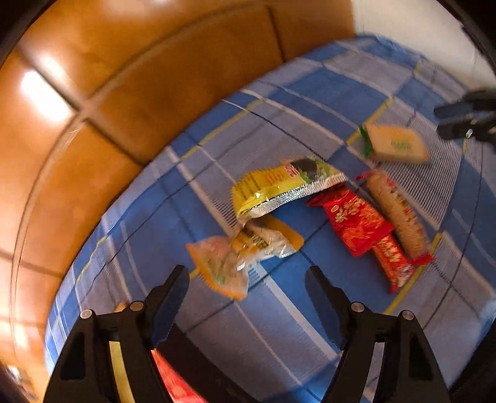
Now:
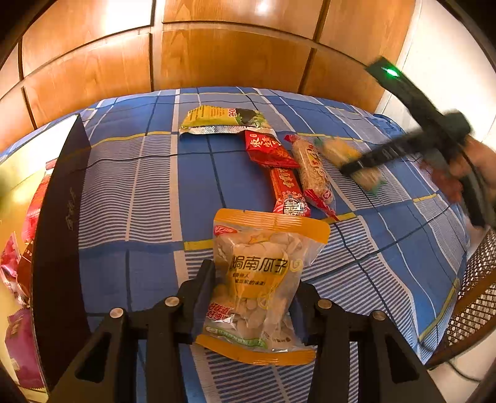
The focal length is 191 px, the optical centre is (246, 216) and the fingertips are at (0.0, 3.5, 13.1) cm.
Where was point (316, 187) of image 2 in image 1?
[419, 246]
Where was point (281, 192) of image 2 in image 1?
[392, 272]
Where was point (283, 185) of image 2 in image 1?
[391, 263]
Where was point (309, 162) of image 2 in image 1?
[401, 215]
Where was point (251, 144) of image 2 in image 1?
[337, 221]
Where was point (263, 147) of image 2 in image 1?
[350, 218]
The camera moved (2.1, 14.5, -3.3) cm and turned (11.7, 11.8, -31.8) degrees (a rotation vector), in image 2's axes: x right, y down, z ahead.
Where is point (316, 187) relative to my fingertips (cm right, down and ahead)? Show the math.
Same point in image 1: (419, 246)
Lens distortion: too large to triangulate
Depth by eye ≈ 15.5 cm
Right of the camera ≈ 6.0 cm
Down from the camera ≈ -2.5 cm
From the fingertips = (right, down, depth) − fingertips = (6.0, -2.5, 15.5) − (0.0, 3.5, 13.1) = (6.0, -6.0, 2.4) cm
Between the fingers? no
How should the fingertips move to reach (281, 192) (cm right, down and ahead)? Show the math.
Same point in image 1: (392, 272)
Lens distortion: too large to triangulate
Depth by eye ≈ 15.6 cm
Right of the camera = (x − centre x) × depth / focal length = (281 − 246) × 15.6 / 191 = 2.9 cm
Down from the camera = (y − centre y) × depth / focal length = (192 − 216) × 15.6 / 191 = -2.0 cm
From the fingertips = (right, down, depth) − fingertips = (2.9, -2.0, 15.6) − (0.0, 3.5, 13.1) = (2.9, -5.5, 2.5) cm
Between the fingers? no
